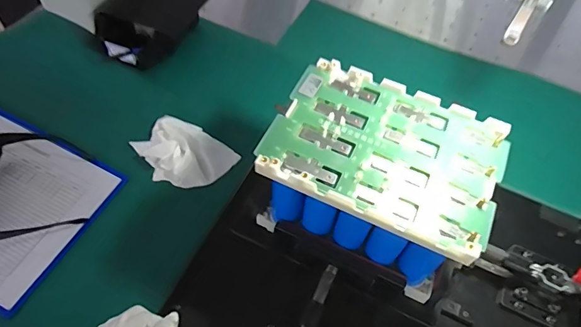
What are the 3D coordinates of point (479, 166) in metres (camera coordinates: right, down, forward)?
(0.204, 0.003, 0.460)

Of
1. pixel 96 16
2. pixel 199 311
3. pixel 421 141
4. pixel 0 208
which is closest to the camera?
pixel 421 141

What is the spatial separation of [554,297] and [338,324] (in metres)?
0.273

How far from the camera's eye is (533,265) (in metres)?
0.526

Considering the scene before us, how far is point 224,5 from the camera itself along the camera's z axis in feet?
4.676

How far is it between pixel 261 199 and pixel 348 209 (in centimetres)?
16.9

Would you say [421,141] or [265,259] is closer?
[421,141]

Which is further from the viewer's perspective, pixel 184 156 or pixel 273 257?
pixel 184 156

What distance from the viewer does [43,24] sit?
2.390 ft

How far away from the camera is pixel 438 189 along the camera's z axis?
446 mm

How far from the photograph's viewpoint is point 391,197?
438 mm

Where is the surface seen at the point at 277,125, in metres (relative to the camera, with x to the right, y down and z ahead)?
(-0.014, -0.043, 0.478)

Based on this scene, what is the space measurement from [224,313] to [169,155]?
235 mm

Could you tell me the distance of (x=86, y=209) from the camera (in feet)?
1.963

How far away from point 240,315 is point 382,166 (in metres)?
0.250

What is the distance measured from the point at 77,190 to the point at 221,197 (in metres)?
0.206

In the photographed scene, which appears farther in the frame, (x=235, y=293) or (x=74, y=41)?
(x=74, y=41)

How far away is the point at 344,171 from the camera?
452 millimetres

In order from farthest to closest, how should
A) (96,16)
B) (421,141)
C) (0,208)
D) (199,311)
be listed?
(96,16) → (0,208) → (199,311) → (421,141)

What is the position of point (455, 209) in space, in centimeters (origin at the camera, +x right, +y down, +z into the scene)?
(16.9, 4.7, 43.6)

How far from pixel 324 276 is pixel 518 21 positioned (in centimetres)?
38.6

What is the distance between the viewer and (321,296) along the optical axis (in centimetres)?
49.1

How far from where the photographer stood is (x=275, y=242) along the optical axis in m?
0.549
